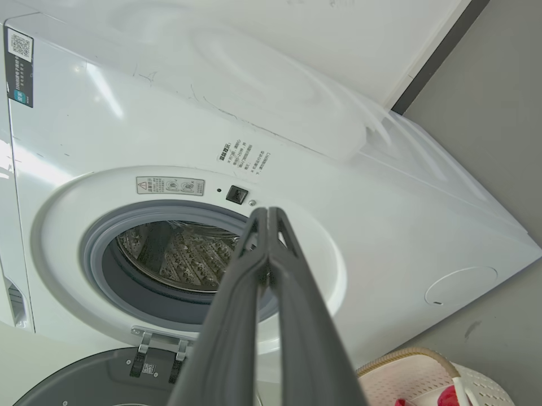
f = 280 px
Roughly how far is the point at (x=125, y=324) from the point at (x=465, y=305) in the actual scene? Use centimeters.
64.8 cm
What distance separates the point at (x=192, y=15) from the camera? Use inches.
21.7 in
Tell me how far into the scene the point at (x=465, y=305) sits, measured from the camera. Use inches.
19.8 in
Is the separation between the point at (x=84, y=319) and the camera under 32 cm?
no
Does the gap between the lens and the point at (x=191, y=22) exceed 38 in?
no
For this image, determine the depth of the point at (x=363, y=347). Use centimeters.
58.9 cm
